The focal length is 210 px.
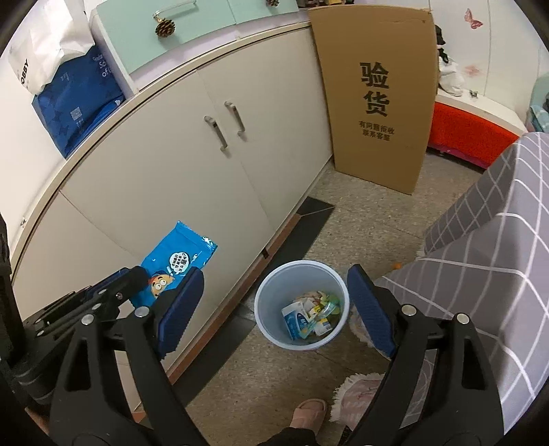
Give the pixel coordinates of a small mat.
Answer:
[357, 394]

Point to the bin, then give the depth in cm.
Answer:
[302, 305], 63.8 cm

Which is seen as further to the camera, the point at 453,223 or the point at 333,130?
the point at 333,130

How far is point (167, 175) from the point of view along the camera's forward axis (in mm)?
421

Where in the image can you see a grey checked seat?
[480, 240]

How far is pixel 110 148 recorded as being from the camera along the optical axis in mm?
294

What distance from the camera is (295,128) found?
734mm

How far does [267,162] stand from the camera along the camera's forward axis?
2.229 feet

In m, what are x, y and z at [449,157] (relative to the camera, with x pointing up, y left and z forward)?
(0.325, -1.055, 0.928)

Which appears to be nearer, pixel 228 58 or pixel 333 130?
pixel 228 58

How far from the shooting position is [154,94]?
12.83 inches

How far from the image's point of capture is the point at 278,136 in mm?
676

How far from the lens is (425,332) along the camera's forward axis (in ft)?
0.178

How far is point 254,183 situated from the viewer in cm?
66.8

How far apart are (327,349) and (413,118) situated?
2.937 ft

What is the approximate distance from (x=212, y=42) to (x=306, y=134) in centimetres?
50.6

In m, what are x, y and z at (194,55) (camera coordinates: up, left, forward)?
(0.429, 0.221, 0.433)

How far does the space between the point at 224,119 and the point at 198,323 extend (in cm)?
69.7

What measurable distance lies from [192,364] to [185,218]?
0.669 metres

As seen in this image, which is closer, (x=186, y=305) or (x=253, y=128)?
(x=186, y=305)
